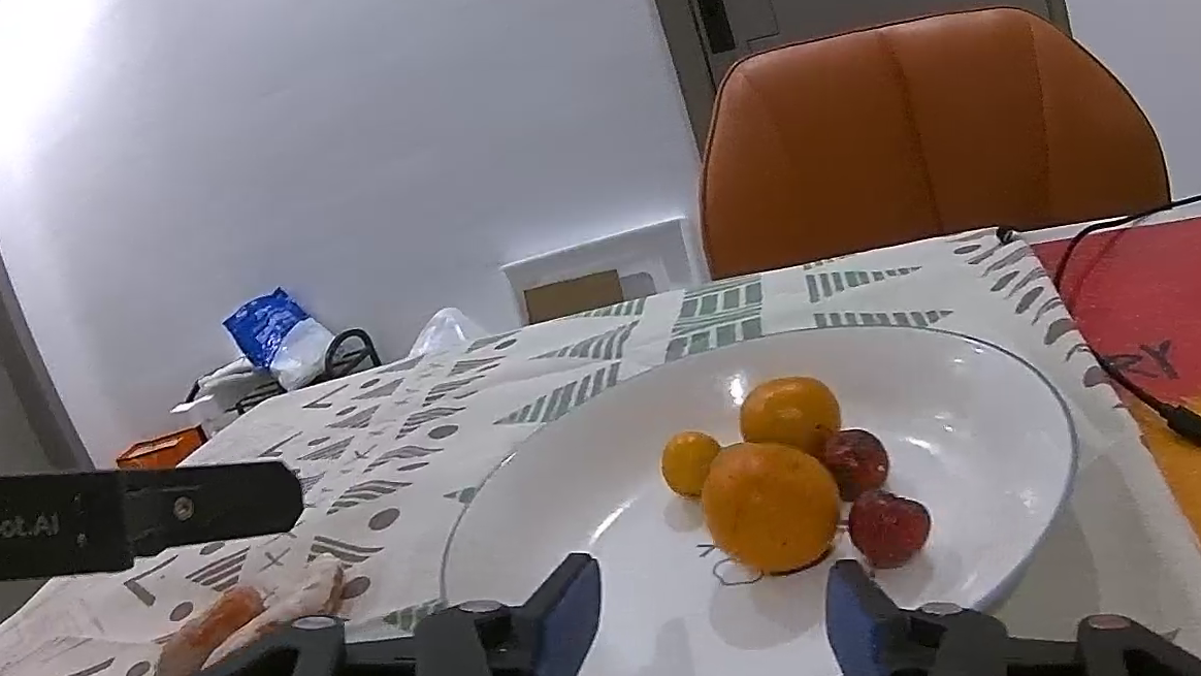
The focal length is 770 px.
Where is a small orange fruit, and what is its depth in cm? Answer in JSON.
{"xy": [770, 501], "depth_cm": 23.4}
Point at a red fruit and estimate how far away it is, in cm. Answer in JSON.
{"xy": [884, 524], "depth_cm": 22.4}
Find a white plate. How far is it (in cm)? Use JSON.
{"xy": [695, 636], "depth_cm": 22.8}
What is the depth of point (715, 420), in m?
0.32
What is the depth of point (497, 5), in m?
1.57
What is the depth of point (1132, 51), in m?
1.19
